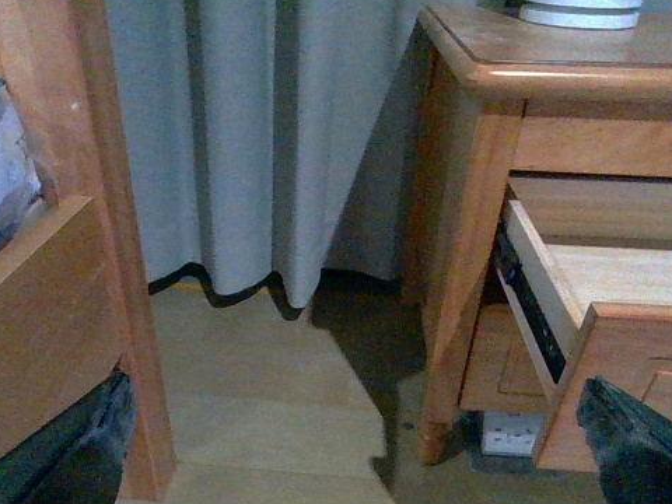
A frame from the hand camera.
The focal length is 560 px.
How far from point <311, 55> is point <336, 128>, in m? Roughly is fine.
0.13 m
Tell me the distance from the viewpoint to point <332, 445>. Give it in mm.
728 mm
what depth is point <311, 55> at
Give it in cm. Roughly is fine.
76 cm
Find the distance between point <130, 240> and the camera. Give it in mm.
520 mm
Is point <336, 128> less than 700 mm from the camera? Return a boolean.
False
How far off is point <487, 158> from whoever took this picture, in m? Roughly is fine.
0.49 m
